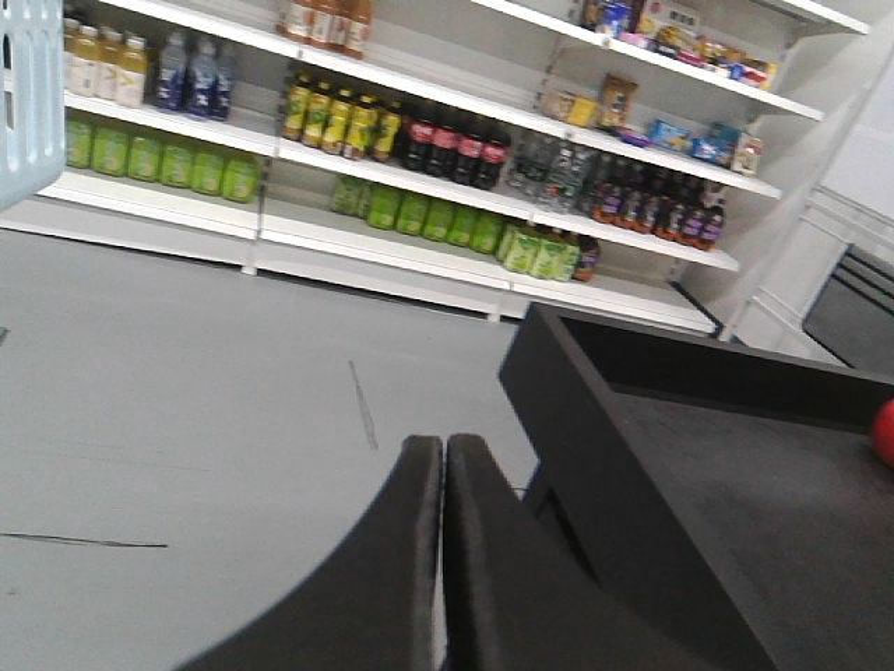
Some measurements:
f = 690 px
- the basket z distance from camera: 377 millimetres
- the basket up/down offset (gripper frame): 41 millimetres up
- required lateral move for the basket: left
